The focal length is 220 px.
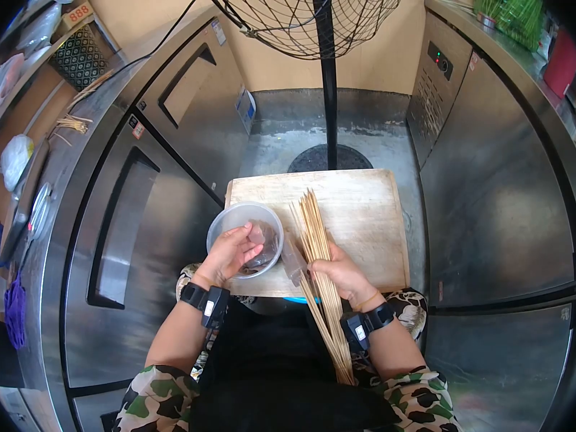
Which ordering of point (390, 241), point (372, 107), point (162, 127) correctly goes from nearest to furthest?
point (162, 127), point (390, 241), point (372, 107)

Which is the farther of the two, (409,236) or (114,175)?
(409,236)

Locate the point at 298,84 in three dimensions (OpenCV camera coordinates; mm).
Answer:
(52, -638, 939)

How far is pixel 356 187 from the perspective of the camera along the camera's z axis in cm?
58.6

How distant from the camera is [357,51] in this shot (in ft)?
2.32

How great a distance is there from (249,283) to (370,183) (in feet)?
1.38

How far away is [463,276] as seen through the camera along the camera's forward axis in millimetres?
445

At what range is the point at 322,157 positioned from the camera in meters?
1.05

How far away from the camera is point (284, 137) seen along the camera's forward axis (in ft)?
3.93

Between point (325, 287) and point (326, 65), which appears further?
point (326, 65)

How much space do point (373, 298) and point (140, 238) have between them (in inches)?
18.59

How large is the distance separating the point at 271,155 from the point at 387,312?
99.9 centimetres

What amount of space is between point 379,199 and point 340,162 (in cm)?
49.0

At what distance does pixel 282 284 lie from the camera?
0.52 meters

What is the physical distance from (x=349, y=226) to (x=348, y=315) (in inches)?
10.71

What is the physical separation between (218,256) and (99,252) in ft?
0.76

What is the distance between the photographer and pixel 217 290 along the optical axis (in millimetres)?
318

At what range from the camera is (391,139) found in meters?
1.11

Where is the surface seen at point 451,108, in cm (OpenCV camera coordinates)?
(53.2, -35.3, 50.9)

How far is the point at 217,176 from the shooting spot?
2.375ft

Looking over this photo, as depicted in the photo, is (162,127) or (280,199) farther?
(280,199)

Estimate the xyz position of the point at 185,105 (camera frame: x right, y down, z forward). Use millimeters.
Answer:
(-275, -299, 496)

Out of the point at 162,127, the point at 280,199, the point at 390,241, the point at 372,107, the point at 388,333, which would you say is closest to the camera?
the point at 388,333
